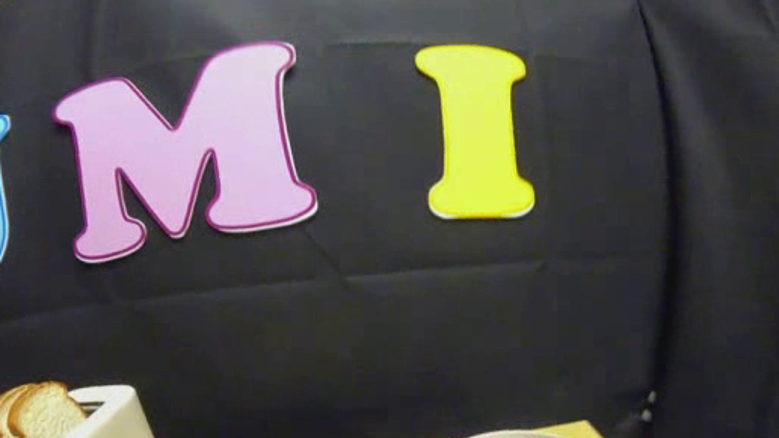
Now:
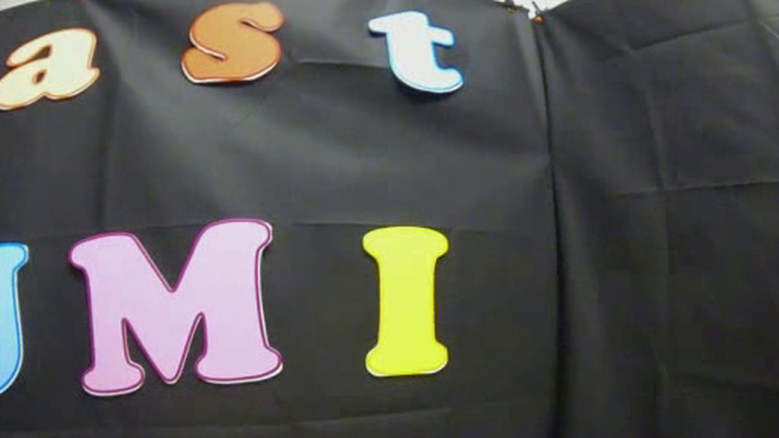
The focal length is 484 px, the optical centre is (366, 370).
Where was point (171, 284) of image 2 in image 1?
[172, 122]
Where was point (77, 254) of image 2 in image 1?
[63, 110]
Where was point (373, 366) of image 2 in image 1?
[438, 205]
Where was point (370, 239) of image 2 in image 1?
[425, 57]
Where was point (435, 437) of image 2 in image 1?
[522, 303]
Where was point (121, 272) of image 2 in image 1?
[113, 119]
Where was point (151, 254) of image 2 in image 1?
[148, 94]
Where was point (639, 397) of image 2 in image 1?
[770, 269]
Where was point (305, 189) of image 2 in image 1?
[337, 11]
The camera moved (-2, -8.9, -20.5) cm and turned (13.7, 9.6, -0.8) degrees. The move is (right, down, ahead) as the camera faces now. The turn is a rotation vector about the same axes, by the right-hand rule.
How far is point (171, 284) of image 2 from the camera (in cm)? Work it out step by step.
In image 1: (172, 122)
Lens distortion: too large to triangulate
Depth by eye ≈ 79.0 cm
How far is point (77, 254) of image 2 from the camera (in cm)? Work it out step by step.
In image 1: (63, 110)
Lens distortion: too large to triangulate
Depth by eye ≈ 73.3 cm
